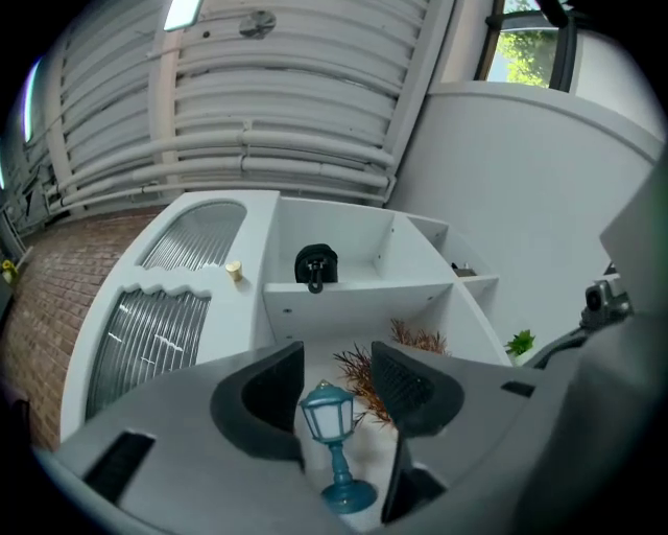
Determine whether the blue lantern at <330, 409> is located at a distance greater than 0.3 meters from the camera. no
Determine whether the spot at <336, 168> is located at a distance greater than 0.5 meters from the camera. yes
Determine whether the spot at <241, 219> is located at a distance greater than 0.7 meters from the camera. no
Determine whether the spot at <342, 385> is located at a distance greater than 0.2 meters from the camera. yes
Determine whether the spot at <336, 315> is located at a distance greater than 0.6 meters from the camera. no
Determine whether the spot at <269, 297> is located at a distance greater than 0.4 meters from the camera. no
